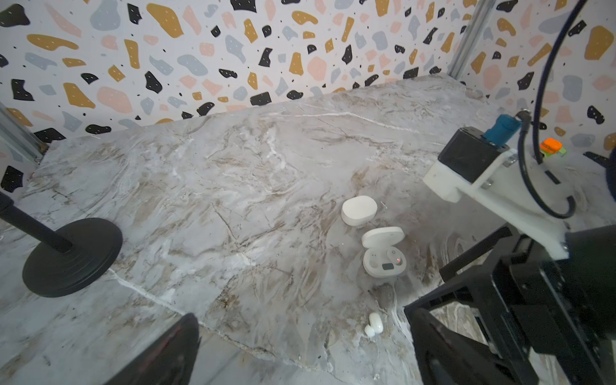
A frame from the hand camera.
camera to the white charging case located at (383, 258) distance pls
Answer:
Around 30.9 centimetres.
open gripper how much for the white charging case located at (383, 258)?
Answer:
5.4 centimetres or so.
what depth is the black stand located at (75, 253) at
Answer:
The depth is 30.8 centimetres.
